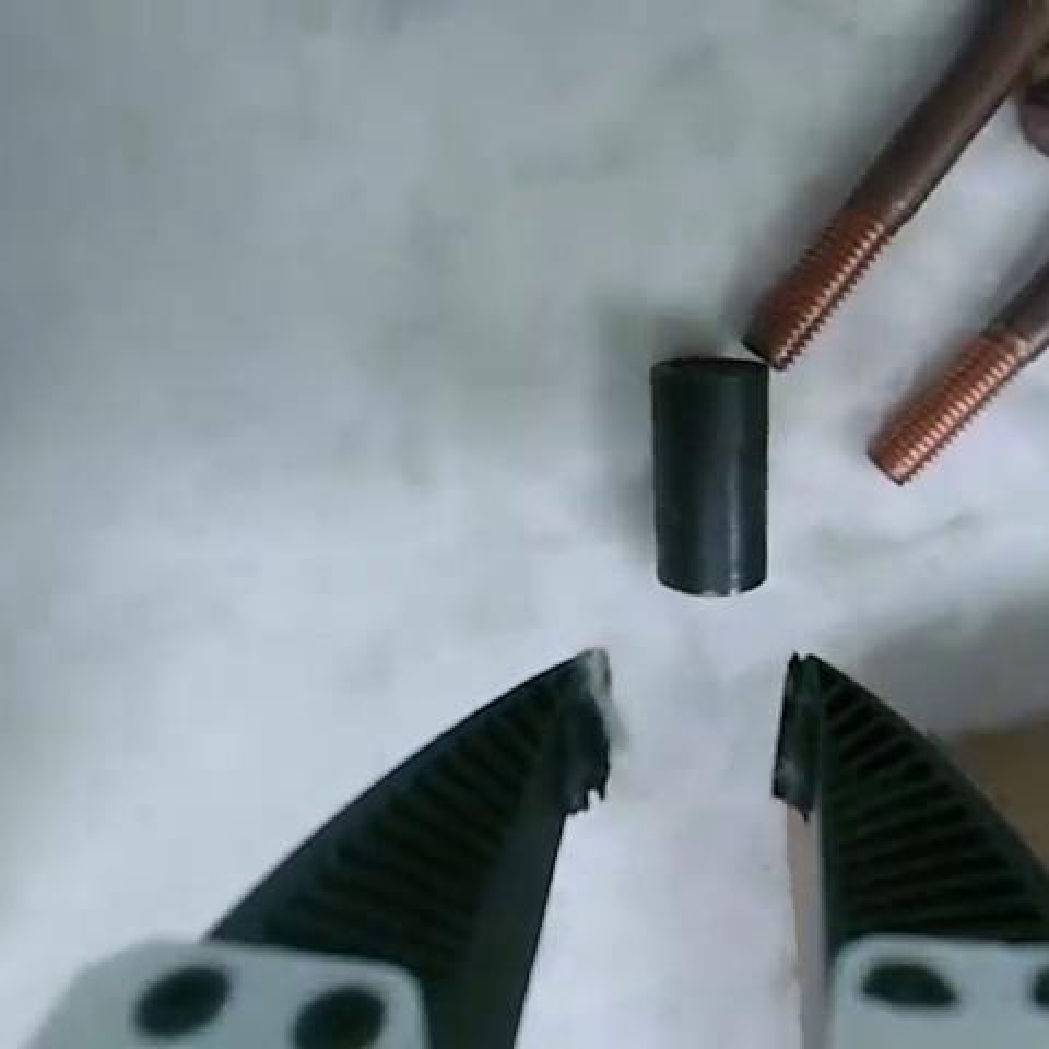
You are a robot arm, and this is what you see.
1. How much jaw opening does the black sleeve require, in millimeters? A rough figure will do.
18 millimeters.
2. Before I go further, how long is the black sleeve?
(1) 75 millimeters (2) 37 millimeters (3) 151 millimeters (4) 304 millimeters
2
3. need distance the black sleeve at (713, 475) to the copper bolt at (921, 186)
(1) 56 millimeters (2) 32 millimeters
1
